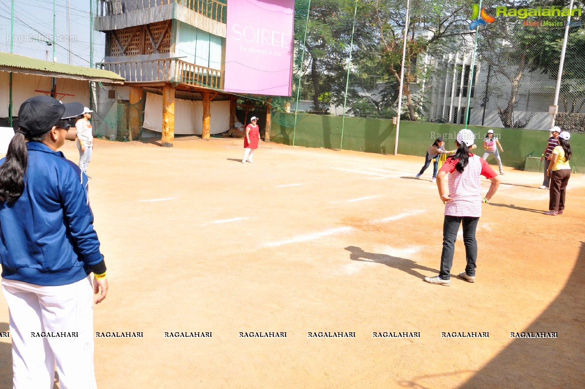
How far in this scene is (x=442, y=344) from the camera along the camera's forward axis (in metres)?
4.16

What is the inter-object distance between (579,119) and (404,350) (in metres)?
19.4

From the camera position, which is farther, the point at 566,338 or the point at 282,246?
the point at 282,246

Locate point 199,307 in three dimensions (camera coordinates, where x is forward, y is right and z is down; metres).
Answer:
(4.66, -0.87, 1.06)

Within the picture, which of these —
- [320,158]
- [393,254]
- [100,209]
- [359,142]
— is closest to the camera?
[393,254]

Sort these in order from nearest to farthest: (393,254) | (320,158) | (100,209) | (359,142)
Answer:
(393,254) < (100,209) < (320,158) < (359,142)

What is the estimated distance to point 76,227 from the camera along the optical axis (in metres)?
2.52

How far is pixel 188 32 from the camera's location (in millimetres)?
25078

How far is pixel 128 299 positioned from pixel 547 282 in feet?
15.7

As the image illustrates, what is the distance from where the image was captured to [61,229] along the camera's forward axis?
2.52 m

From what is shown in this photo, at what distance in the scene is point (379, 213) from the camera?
9.56 m

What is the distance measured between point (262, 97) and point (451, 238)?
75.5 ft

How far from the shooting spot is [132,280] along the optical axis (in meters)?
5.29

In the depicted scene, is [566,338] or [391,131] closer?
[566,338]

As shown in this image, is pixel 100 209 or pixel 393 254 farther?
pixel 100 209

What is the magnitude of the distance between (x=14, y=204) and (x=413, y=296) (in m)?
3.99

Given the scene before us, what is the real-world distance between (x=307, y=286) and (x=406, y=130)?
65.4 feet

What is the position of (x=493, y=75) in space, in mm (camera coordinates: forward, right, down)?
(23953, 9724, -5759)

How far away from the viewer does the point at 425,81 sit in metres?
26.5

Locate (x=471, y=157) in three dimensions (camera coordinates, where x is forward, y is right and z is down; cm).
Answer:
(563, 204, -42)

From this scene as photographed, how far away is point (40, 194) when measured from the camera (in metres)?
2.42

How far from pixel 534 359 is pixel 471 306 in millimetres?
1089

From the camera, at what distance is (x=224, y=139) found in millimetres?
27844
